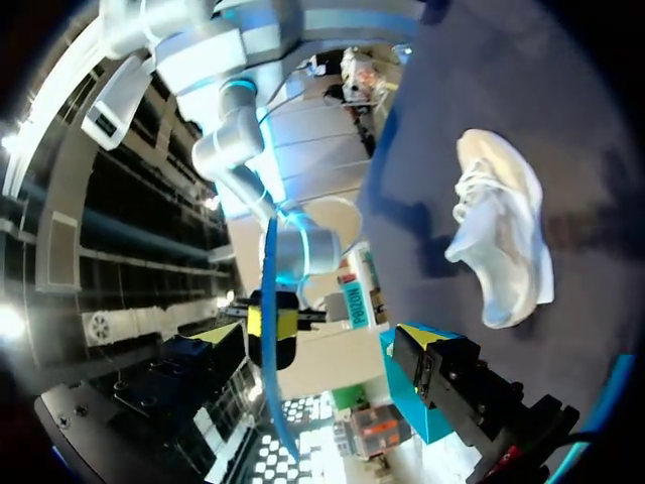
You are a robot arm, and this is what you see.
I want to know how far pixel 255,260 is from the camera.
About 2.30 metres.

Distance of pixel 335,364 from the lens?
About 2.37 metres.

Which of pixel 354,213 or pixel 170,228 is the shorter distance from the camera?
Pixel 354,213.

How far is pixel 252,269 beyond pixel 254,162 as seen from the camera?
About 0.42 metres.

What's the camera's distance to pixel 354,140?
About 2.49 metres.

